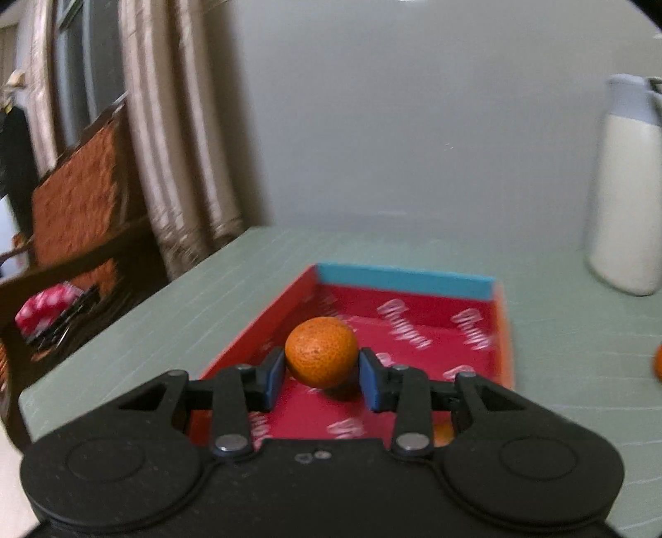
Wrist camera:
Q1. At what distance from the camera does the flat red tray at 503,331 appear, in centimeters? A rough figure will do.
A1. 17 cm.

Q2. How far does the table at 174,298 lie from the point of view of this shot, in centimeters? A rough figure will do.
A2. 37 cm.

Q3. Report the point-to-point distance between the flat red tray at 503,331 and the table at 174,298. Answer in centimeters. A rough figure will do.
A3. 37 cm.

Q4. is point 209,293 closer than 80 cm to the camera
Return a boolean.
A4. True

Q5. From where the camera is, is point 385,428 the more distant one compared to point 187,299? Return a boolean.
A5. False

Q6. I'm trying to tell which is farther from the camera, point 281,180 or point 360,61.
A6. Point 281,180.

